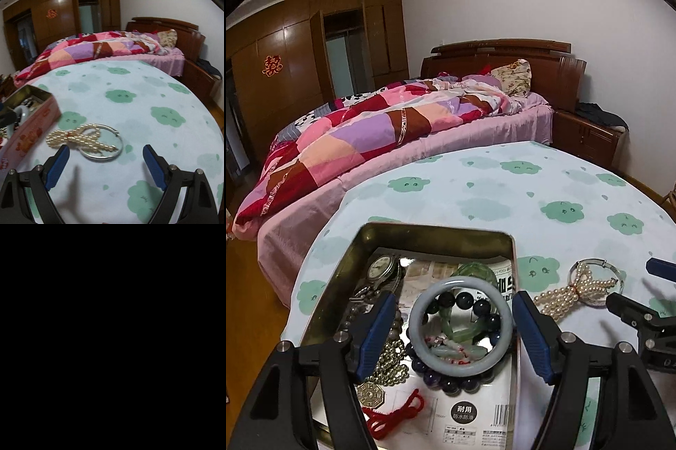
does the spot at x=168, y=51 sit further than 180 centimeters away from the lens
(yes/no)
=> no
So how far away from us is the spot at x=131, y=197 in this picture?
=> 9.2 centimeters
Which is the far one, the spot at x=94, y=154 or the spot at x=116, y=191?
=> the spot at x=94, y=154
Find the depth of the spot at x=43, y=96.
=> 19.6 centimeters
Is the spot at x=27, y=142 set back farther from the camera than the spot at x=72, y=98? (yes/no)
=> no
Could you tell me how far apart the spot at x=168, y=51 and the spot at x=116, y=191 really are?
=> 150.7 centimeters
